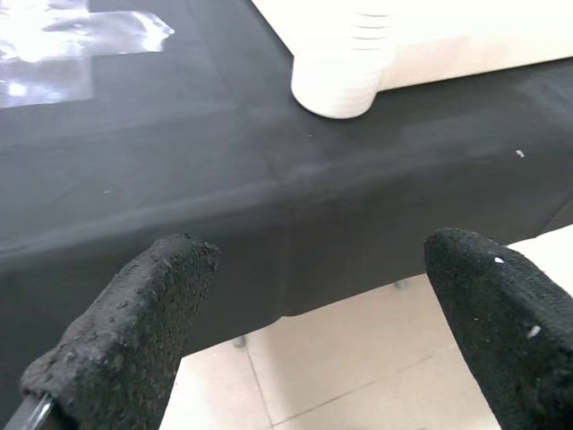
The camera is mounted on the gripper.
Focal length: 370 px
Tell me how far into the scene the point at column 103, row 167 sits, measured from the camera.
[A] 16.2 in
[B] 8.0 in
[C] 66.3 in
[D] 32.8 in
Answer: B
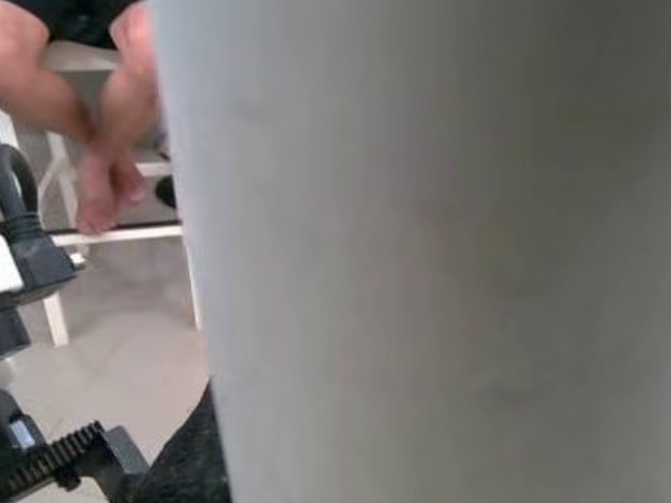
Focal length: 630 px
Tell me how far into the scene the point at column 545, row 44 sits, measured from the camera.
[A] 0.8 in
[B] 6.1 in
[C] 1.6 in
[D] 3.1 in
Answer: C
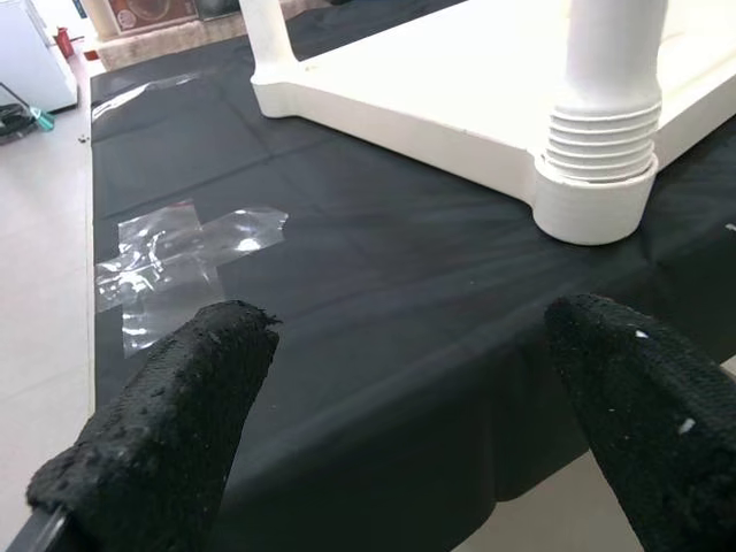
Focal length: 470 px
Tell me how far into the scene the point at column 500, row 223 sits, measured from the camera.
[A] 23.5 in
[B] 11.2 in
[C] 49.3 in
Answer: B
